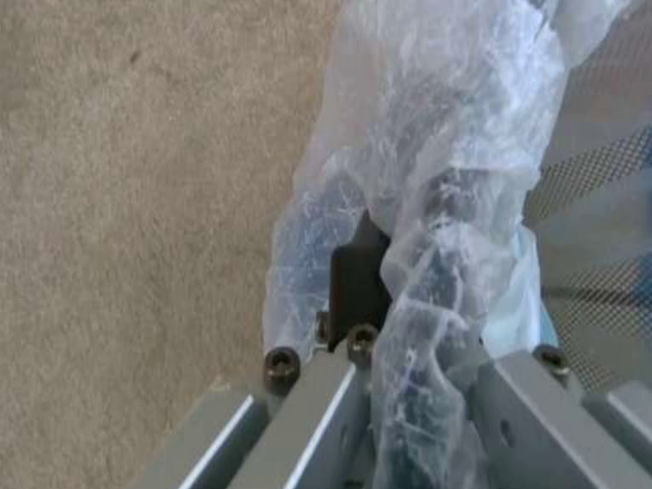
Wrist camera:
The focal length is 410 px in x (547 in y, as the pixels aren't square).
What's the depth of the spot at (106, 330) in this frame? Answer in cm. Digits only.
35.8
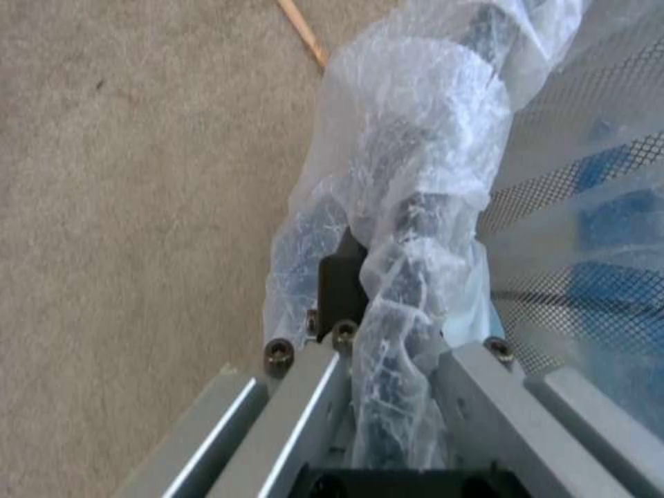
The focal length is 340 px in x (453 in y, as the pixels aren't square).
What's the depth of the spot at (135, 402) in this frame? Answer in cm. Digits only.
34.6
